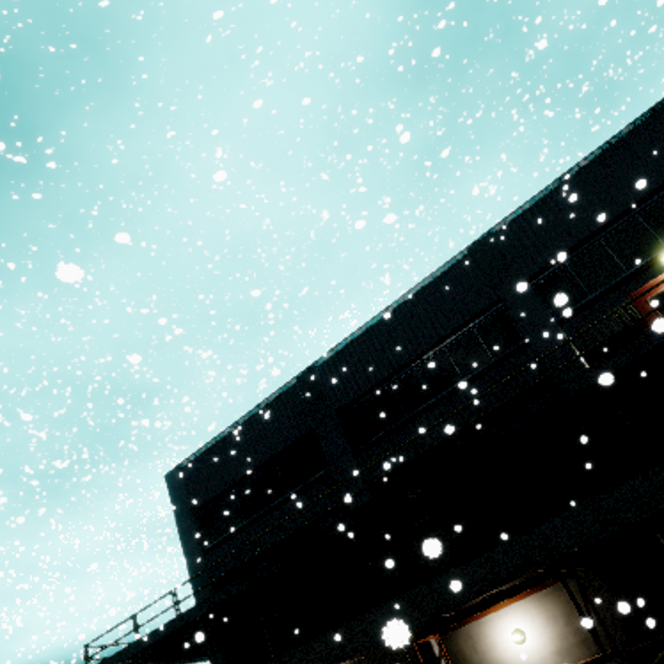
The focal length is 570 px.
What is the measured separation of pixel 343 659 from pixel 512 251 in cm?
1426

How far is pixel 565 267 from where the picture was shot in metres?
18.6

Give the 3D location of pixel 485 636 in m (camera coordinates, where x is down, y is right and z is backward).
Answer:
(8.94, 4.49, -15.51)

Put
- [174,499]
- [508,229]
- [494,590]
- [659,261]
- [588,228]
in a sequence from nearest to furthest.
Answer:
[494,590]
[659,261]
[588,228]
[508,229]
[174,499]

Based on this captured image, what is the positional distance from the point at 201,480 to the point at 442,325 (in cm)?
1215

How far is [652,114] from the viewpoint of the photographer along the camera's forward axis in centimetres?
1877

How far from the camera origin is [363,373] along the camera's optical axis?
21188mm

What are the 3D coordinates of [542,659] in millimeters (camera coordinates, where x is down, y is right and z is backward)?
(9053, 5801, -14533)

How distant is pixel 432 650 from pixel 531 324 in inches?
414

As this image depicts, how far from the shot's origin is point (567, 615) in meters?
14.6

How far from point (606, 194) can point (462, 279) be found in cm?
493

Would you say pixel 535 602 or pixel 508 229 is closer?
pixel 535 602

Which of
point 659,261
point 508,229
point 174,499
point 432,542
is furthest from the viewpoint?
point 174,499

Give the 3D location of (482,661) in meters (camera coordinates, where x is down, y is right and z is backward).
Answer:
(9.61, 4.37, -15.30)

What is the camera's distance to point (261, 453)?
885 inches

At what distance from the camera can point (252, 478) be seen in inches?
881

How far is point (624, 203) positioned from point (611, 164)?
149 centimetres

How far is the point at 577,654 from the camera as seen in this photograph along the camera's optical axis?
46.5 ft

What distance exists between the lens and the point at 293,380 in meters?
22.7

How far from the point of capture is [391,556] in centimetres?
1773

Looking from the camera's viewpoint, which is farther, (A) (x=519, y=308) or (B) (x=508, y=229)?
(B) (x=508, y=229)

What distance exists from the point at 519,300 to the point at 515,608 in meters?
9.42

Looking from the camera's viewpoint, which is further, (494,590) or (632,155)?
(632,155)
